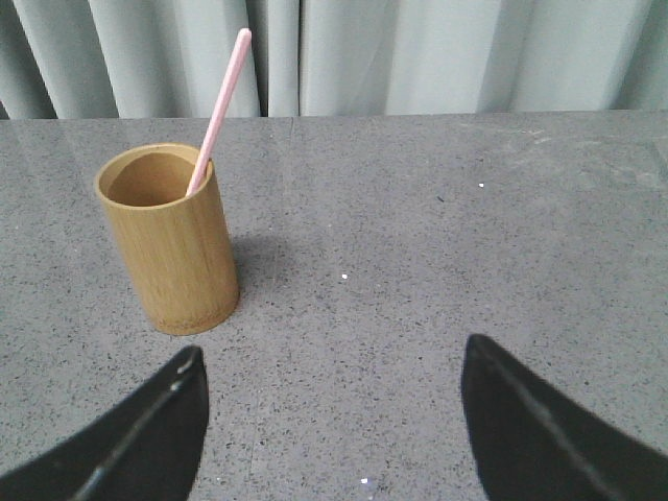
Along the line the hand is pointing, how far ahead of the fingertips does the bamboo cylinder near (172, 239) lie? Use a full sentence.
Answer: The remaining forward travel before the fingers are even with the bamboo cylinder near (172, 239) is 222 mm.
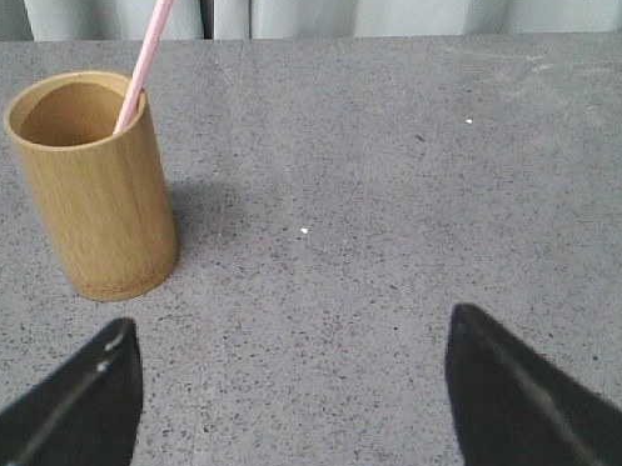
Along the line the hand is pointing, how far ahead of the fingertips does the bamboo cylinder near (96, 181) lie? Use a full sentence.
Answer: The remaining forward travel before the fingers are even with the bamboo cylinder near (96, 181) is 220 mm.
